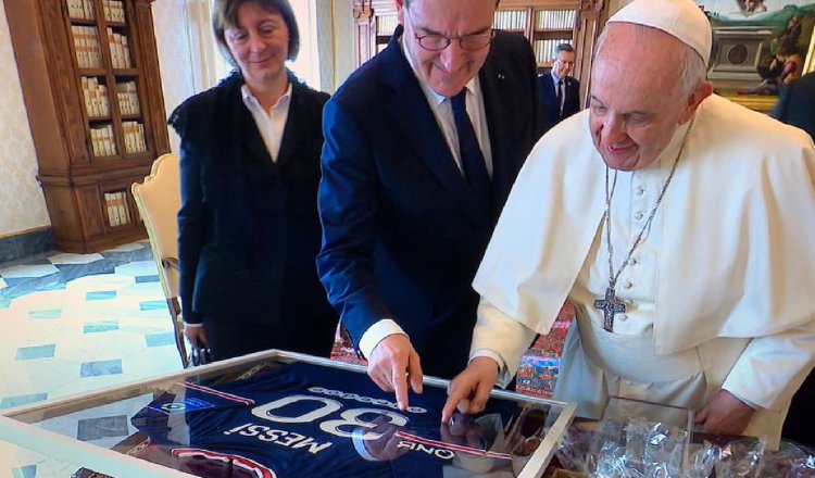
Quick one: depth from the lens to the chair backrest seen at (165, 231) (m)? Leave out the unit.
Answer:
2.40
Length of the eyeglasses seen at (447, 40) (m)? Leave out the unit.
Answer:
0.14
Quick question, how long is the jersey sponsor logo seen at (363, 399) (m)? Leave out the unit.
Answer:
0.20
